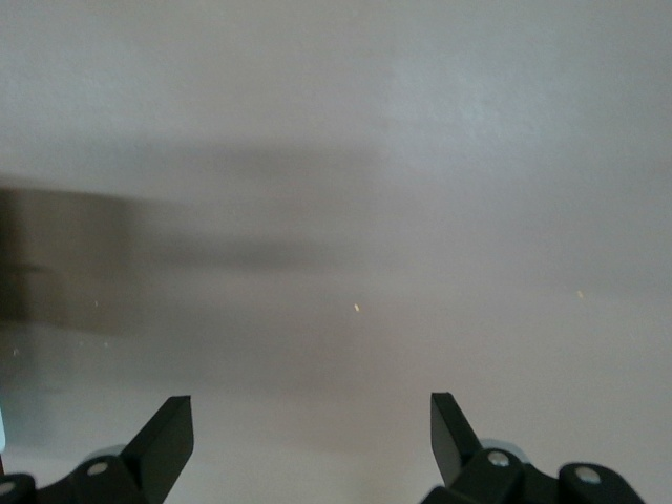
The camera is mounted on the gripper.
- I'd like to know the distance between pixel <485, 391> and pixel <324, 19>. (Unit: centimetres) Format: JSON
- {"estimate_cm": 44.1}
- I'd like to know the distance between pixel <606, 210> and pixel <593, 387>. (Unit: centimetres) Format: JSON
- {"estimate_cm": 21.0}
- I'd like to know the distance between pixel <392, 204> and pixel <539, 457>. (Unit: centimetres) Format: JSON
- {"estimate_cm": 37.0}
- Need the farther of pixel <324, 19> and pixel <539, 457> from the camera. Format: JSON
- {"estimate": "pixel <539, 457>"}
